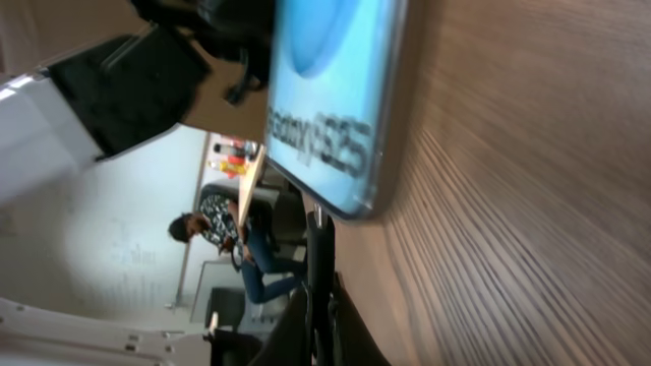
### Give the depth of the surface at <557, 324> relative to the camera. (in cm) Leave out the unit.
17.8

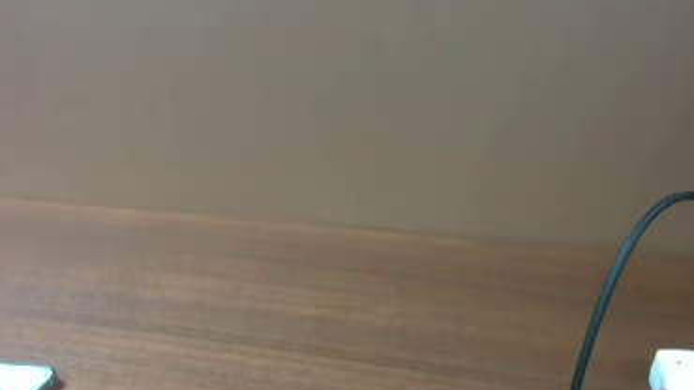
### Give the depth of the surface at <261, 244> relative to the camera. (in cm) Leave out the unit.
58.5

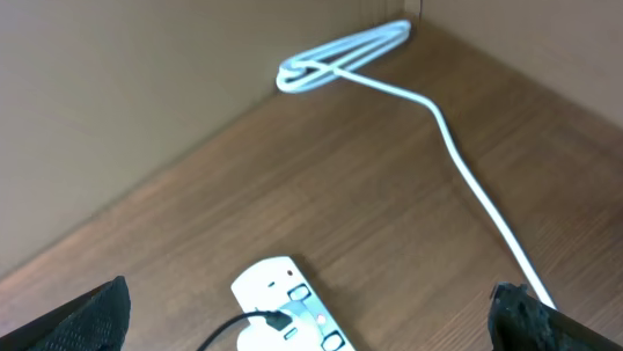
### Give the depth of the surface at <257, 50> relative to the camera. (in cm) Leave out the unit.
46.9

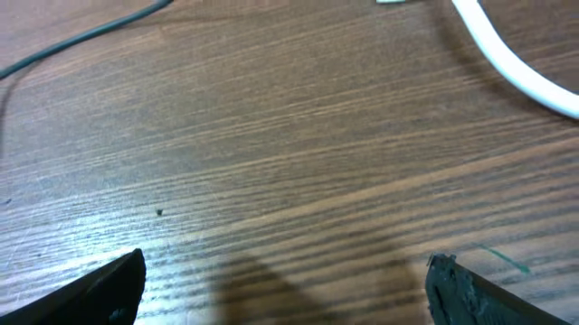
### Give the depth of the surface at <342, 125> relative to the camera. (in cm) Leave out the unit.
13.0

